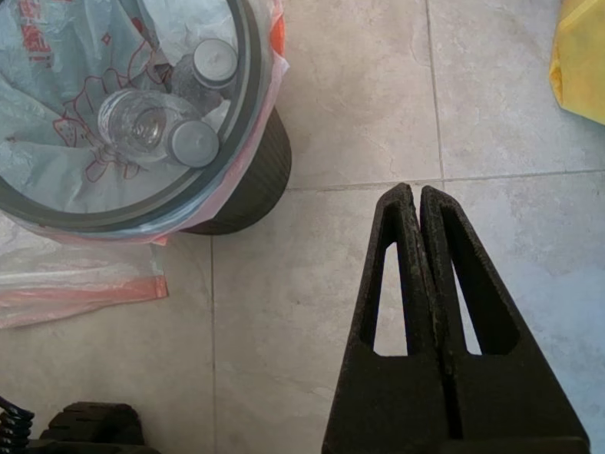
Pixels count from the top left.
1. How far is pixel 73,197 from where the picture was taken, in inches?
17.0
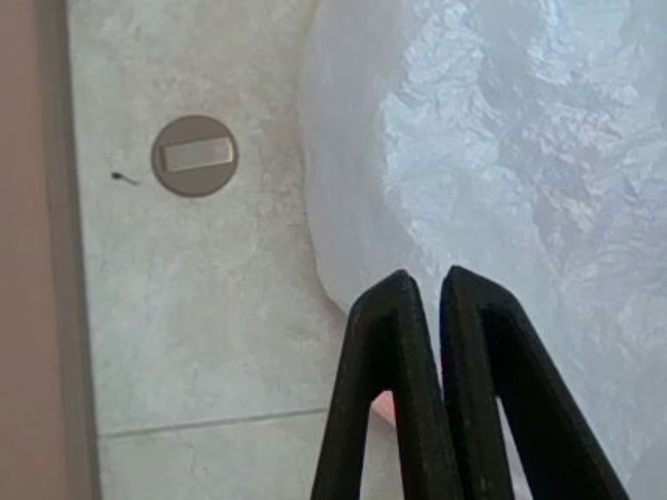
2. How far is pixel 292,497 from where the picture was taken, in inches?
25.2
